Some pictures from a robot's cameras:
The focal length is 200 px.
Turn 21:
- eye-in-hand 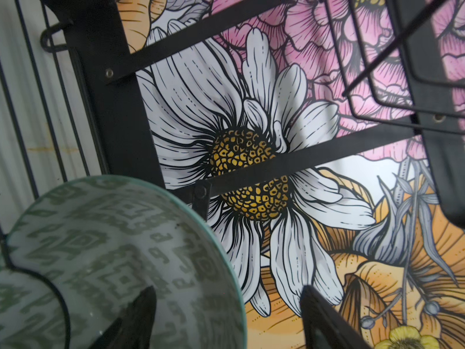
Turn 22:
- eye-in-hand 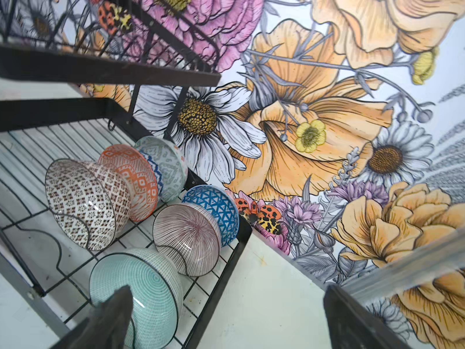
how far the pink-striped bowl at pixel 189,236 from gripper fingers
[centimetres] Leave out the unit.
26.4

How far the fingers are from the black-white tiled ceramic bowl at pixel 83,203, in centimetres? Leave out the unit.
29.2

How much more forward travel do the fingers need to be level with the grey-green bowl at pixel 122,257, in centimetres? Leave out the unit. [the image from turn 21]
3.5

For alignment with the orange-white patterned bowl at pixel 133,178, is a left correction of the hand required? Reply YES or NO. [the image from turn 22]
YES

